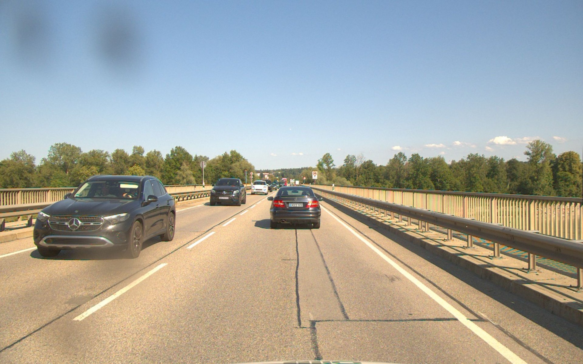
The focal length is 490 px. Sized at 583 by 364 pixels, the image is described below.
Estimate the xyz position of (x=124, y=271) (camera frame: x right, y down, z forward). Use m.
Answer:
(-2.95, 1.51, 8.43)

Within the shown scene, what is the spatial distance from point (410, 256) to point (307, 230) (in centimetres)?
594

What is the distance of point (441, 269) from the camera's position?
8.87 meters

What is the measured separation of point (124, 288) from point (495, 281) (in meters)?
5.61

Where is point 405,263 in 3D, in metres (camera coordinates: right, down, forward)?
(2.13, 1.57, 9.59)

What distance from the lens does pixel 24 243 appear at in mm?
11511

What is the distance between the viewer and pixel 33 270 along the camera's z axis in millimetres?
8260

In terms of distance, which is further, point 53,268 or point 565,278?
point 53,268

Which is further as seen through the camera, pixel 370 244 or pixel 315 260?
pixel 370 244

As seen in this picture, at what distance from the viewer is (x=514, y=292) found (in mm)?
6977

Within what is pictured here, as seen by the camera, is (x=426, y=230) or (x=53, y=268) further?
(x=426, y=230)

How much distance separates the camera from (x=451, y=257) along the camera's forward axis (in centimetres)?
973

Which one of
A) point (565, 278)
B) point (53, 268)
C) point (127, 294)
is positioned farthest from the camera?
point (53, 268)

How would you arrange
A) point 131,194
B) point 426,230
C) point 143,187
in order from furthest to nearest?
point 426,230 > point 131,194 > point 143,187

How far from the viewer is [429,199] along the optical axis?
17444mm

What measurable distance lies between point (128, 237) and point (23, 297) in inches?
126

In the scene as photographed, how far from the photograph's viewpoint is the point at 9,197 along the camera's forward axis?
14.9 m

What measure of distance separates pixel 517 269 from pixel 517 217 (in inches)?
123

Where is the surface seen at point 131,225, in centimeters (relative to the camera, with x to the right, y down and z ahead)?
(-330, 88, 980)

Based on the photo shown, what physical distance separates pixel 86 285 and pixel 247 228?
924 cm

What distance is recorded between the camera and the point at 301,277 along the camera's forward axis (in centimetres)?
795

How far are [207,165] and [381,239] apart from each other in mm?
30324

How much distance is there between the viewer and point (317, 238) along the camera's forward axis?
13626mm
